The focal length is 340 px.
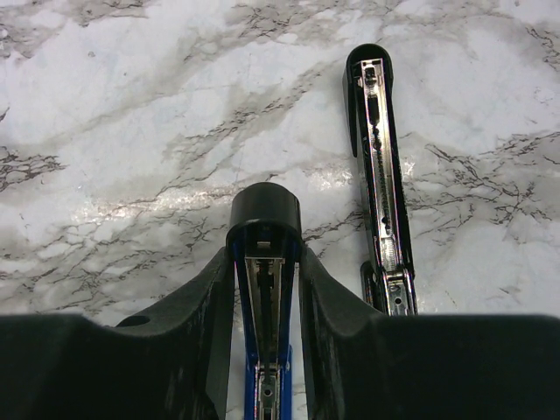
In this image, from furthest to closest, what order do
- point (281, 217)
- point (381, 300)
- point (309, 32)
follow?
point (309, 32)
point (381, 300)
point (281, 217)

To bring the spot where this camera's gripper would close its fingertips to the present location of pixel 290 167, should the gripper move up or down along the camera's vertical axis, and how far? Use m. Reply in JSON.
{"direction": "up", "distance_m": 0.050}

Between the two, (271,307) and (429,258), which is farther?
(429,258)

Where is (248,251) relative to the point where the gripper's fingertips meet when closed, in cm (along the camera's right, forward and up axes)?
(-0.8, -0.1, 0.2)

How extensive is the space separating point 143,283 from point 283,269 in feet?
0.446

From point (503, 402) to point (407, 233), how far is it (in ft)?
0.626

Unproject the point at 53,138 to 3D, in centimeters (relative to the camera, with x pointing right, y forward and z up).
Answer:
(-16.3, 24.3, 5.2)

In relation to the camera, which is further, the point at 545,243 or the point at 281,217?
the point at 545,243

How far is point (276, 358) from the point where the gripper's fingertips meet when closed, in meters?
0.077

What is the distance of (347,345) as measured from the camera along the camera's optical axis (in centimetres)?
5.2

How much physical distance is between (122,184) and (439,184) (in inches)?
8.72

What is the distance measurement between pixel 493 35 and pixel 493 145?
0.075 metres

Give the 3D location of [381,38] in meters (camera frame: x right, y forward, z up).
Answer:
(0.068, 0.234, 0.118)

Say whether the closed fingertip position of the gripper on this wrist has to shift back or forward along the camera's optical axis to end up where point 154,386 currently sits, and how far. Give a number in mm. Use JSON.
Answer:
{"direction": "back", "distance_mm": 90}

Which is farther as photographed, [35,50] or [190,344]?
[35,50]

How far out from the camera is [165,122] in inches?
9.45

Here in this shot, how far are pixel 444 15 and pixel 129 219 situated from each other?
0.851 ft

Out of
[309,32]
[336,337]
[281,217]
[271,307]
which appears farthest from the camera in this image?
[309,32]

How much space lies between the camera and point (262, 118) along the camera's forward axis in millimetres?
238

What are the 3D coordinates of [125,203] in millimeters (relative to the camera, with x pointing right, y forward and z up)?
(-111, 243, 6)

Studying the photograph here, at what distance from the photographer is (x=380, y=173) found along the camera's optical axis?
21.2 centimetres

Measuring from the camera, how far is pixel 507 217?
0.235 metres

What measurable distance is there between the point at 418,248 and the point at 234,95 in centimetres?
16.6

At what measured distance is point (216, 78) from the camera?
0.238 metres

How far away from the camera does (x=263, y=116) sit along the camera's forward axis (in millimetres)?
238

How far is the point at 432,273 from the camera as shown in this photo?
0.238m

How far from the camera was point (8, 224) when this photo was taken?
0.246 metres
